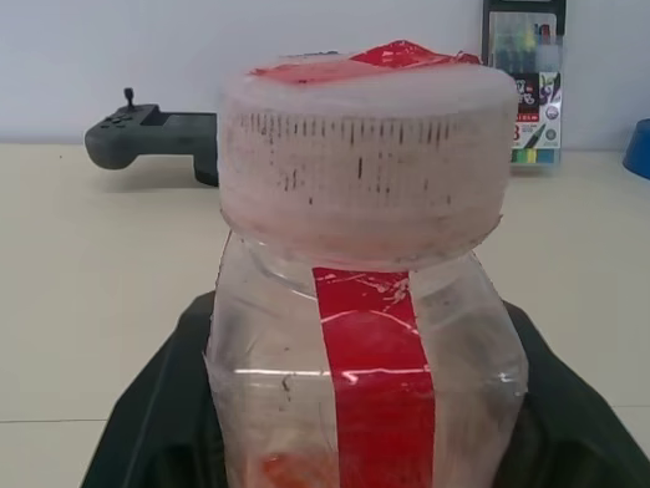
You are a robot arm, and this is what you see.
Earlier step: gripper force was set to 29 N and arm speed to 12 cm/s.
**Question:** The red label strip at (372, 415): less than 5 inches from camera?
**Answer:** yes

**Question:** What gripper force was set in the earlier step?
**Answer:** 29 N

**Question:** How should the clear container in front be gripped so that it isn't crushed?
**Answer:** Gently, around its sides

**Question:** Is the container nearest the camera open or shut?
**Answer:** It is shut, with its lid on.

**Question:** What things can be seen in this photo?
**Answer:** Clear plastic jar, dark gripper, dark handheld device, pack of pens, blue object, table

